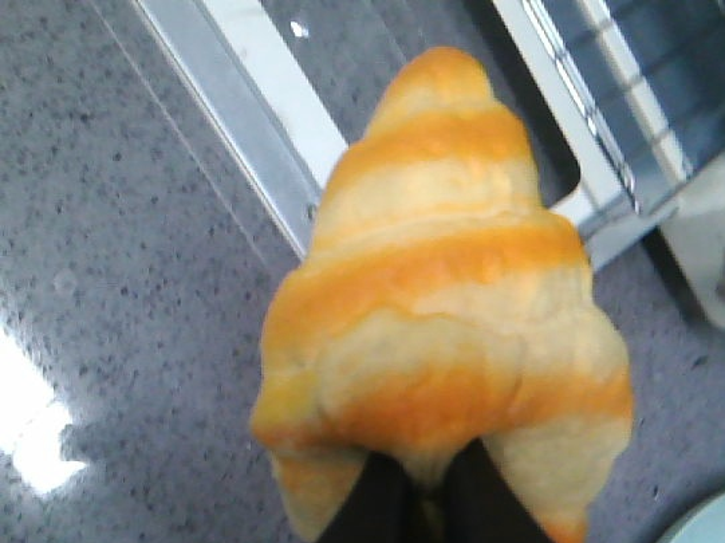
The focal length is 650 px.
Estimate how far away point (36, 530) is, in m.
0.235
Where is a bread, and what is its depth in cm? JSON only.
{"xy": [436, 325], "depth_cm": 10.5}
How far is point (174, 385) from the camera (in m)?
0.256
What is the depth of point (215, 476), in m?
0.259
